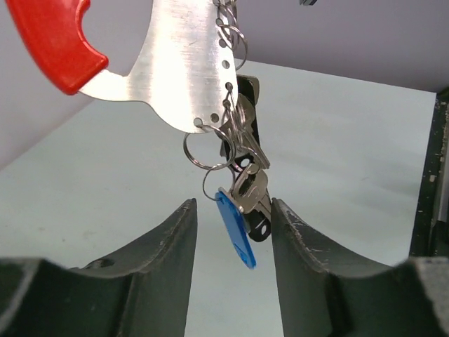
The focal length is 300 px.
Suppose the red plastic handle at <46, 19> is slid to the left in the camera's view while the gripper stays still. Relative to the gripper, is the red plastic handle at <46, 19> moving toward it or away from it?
away from it
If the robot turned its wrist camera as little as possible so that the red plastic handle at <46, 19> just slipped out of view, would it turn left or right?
right
